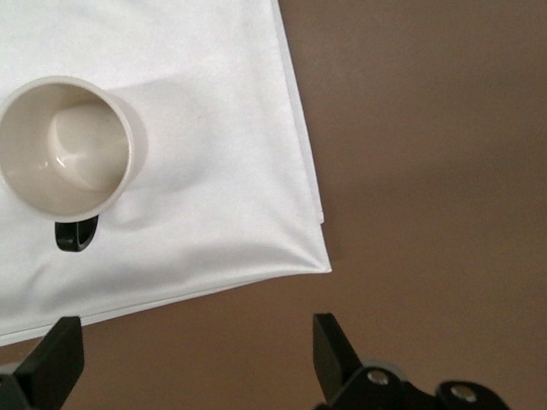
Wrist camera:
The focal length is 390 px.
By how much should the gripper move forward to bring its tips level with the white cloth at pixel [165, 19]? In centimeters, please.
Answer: 18.0
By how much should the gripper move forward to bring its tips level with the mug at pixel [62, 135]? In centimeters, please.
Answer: 18.1
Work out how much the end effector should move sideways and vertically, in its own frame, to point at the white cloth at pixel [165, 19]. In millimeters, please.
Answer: left: 37 and up: 171
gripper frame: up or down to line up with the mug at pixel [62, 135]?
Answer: up
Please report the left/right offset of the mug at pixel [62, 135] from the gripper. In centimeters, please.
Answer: left: 12.7
